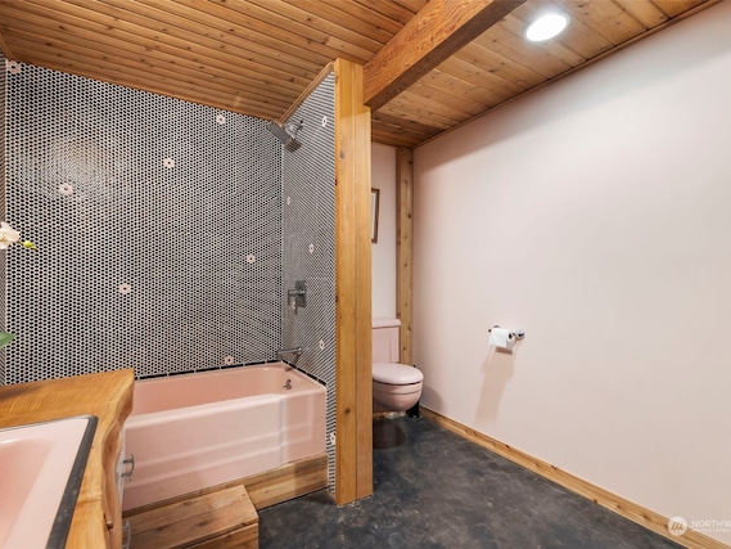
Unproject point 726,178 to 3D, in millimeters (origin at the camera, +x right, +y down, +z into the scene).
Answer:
(1501, -402, 1509)

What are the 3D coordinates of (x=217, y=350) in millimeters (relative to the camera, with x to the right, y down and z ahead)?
(-1017, 519, 2331)

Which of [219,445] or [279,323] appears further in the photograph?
[279,323]

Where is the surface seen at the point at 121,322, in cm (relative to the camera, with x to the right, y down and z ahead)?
(-148, 29, 204)

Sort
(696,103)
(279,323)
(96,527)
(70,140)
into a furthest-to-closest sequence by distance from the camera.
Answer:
(279,323) → (70,140) → (696,103) → (96,527)

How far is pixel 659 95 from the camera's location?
1.69 meters

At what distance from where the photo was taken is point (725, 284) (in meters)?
1.51

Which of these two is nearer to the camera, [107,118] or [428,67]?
[428,67]

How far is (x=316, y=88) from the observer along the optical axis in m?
2.02

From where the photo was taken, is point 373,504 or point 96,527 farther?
point 373,504

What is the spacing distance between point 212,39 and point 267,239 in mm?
1238

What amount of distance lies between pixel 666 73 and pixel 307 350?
233 centimetres

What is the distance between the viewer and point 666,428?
1.65m

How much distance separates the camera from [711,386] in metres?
1.53

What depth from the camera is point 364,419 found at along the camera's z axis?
1858 millimetres

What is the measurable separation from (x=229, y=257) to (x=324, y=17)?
4.99ft

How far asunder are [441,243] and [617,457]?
171cm

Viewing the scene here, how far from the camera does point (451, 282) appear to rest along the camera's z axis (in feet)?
9.06

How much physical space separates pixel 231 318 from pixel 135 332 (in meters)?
0.57

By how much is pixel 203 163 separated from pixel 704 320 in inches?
111

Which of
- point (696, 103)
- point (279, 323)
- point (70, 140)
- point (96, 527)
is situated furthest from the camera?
point (279, 323)

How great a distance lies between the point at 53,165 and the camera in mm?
1867

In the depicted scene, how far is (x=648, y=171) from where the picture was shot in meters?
1.72
